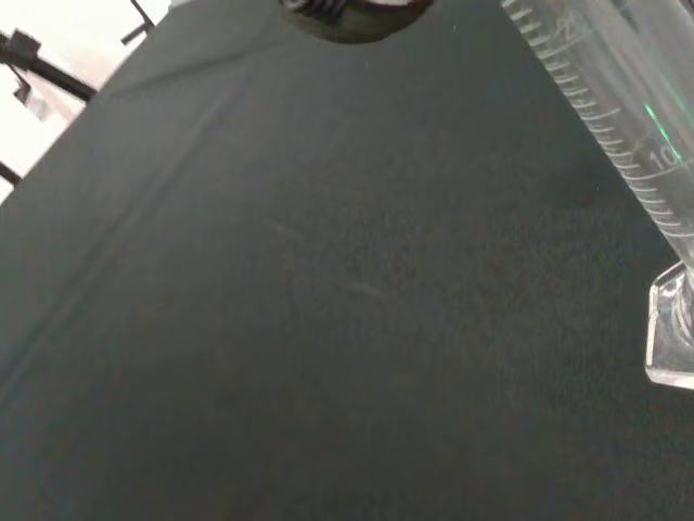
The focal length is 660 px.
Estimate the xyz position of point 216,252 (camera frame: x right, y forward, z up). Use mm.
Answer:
(-80, 397, 6)

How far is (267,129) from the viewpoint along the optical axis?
47.0 centimetres

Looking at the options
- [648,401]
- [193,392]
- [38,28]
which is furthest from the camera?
[38,28]

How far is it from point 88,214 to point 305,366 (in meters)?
0.31

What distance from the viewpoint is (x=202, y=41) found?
665 mm

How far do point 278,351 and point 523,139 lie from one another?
15.7cm

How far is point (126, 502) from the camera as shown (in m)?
0.30

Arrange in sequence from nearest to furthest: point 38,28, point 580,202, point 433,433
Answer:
point 433,433 < point 580,202 < point 38,28

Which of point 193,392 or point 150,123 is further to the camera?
point 150,123

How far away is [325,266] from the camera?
336mm

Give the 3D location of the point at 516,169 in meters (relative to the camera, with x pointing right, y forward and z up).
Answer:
(0.079, 0.313, 0.043)

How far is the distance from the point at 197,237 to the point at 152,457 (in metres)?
0.15

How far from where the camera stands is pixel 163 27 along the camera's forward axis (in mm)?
765

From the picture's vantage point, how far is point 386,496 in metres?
0.23

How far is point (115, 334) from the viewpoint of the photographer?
0.39 meters

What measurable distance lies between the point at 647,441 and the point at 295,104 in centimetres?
34.4

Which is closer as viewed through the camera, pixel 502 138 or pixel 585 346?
pixel 585 346

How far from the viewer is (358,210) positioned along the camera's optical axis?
13.94 inches

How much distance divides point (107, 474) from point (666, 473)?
24.2cm

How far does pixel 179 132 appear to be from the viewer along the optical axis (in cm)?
54.4

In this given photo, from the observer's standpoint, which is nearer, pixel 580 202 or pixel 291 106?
pixel 580 202

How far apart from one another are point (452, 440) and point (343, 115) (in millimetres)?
254

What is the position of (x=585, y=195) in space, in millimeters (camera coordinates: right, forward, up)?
(99, 281, 28)
